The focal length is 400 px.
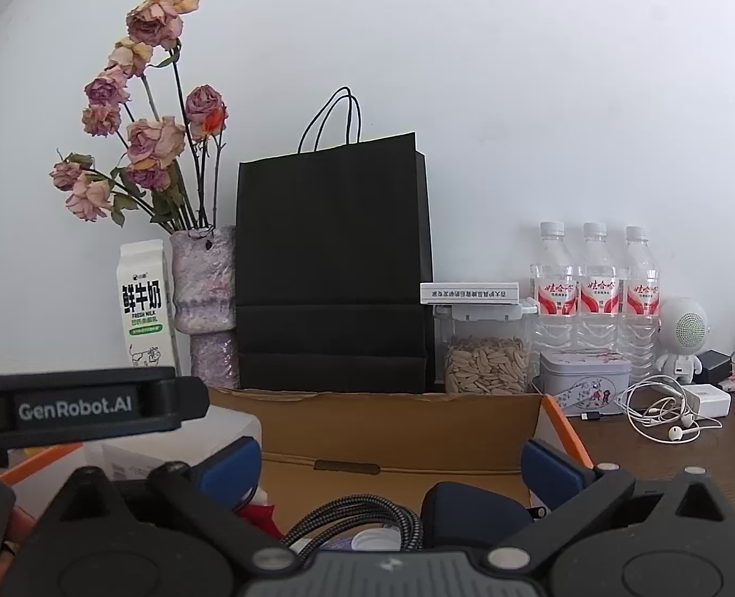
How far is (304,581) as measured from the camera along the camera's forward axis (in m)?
0.047

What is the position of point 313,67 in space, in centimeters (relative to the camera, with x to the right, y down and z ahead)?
(-9.2, -38.2, 57.6)

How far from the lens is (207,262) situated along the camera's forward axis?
522 mm

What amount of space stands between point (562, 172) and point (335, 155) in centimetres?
30.9

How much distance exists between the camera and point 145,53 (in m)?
0.438

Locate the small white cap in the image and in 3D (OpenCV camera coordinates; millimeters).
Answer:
[376, 540], at (3, 122, 177)

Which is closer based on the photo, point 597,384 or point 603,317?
point 597,384

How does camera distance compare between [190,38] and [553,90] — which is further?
[190,38]

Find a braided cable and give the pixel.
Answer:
(354,518)

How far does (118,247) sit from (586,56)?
91.5 cm

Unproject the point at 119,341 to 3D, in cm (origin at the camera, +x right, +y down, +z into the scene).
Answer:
(-53.5, 7.5, 74.2)

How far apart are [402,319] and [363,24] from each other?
1.603 feet

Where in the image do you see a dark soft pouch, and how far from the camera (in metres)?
[473,513], 0.183 metres

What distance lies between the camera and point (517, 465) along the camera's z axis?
286mm

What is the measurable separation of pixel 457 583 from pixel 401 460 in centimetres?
28.1

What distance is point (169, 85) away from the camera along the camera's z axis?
0.652 meters

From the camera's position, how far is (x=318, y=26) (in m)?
0.567

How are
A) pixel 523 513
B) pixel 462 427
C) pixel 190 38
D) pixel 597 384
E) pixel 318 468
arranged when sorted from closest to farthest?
pixel 523 513 → pixel 462 427 → pixel 318 468 → pixel 597 384 → pixel 190 38

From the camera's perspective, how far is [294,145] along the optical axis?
0.595 meters

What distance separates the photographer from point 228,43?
0.613 meters
